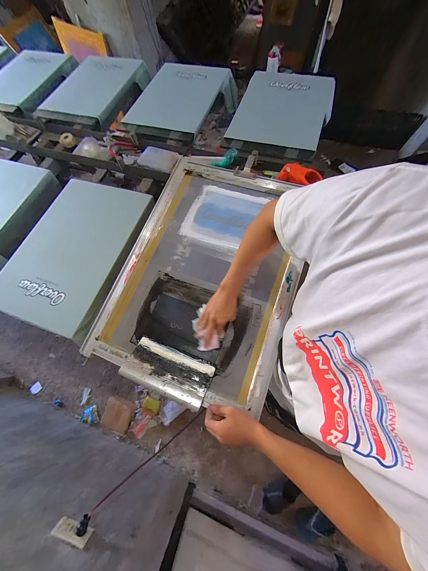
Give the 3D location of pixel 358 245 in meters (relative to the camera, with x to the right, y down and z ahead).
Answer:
(0.166, -0.046, 0.223)

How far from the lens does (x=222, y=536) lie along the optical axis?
937 mm

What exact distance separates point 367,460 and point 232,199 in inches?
27.03

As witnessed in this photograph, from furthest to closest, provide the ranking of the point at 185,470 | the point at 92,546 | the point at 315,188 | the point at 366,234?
1. the point at 185,470
2. the point at 92,546
3. the point at 315,188
4. the point at 366,234

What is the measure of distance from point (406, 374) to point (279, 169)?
820 mm

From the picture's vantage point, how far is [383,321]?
0.664ft

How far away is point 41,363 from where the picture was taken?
4.842 feet

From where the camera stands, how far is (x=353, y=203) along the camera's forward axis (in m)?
0.23

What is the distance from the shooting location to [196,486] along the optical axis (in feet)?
3.59

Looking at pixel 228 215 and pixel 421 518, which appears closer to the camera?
pixel 421 518

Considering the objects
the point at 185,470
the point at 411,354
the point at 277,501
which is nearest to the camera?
the point at 411,354

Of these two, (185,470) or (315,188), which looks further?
(185,470)

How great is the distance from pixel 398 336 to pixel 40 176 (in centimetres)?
133.0

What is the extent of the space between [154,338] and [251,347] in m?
0.29

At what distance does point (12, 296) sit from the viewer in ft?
2.23

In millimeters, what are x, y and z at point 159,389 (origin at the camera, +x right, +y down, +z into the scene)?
(-137, 261, 484)

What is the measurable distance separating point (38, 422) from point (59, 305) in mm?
1034

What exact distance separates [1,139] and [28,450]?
1.57 meters

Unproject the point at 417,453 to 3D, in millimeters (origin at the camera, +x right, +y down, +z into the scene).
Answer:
(193, 160, 184)

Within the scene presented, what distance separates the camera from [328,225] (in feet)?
0.83

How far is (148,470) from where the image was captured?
1056 millimetres

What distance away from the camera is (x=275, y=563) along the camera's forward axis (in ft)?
2.95

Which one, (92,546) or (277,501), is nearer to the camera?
(92,546)
